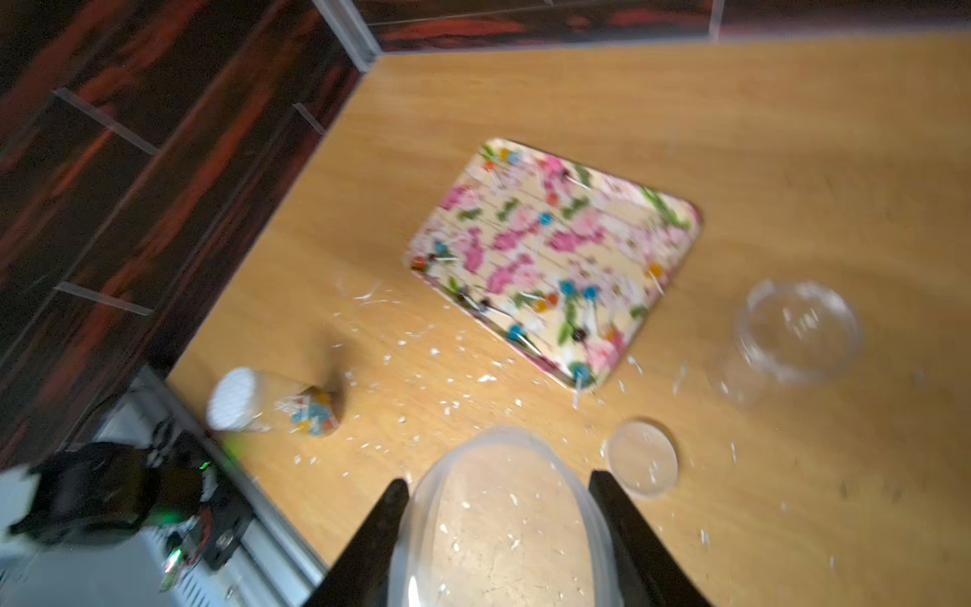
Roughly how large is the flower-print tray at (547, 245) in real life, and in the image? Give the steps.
Real span ≈ 21.4 cm
Opposite edges: (493, 332), (608, 174)
Span in pixels = √((608 − 493)² + (332 − 174)²) = 195 px
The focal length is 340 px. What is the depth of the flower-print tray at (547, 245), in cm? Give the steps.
Depth = focal length × real span ÷ span in pixels = 340 × 21.4 ÷ 195 = 37.3 cm
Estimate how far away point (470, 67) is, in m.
0.588
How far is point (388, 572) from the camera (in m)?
0.078
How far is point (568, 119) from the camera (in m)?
0.461
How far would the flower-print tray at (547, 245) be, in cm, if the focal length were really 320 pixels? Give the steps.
Depth = focal length × real span ÷ span in pixels = 320 × 21.4 ÷ 195 = 35.1 cm
